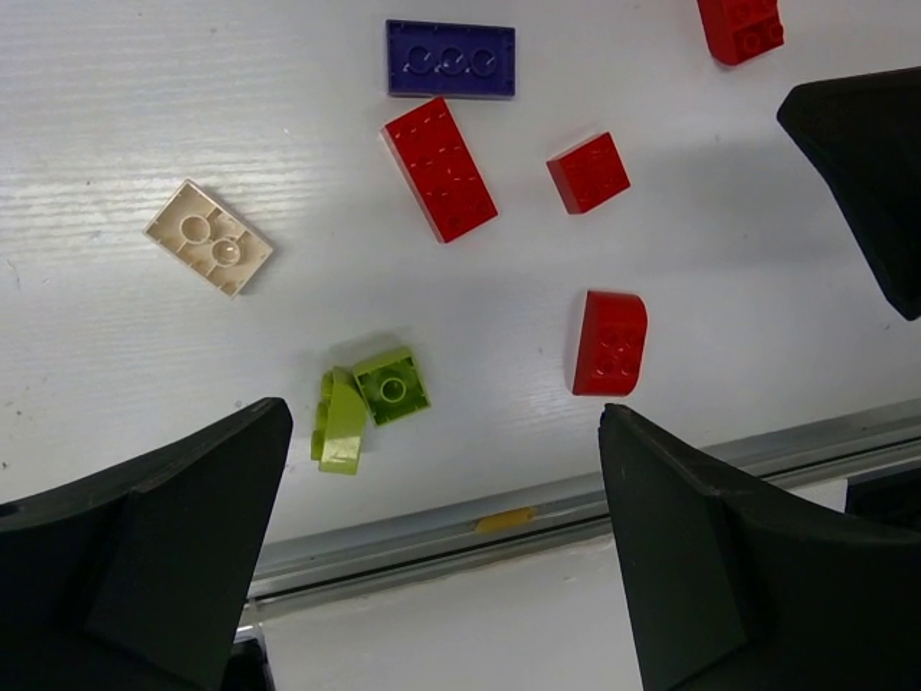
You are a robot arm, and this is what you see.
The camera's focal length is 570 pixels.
<question>Which is horizontally closer to the right edge of the image, the dark blue lego @ (465, 61) or the beige lego @ (193, 226)?</question>
<answer>the dark blue lego</answer>
<question>If the beige lego @ (193, 226) slid into the red lego @ (423, 137), which way would the red lego @ (423, 137) get knocked from the camera's view, right or left?</question>
<answer>right</answer>
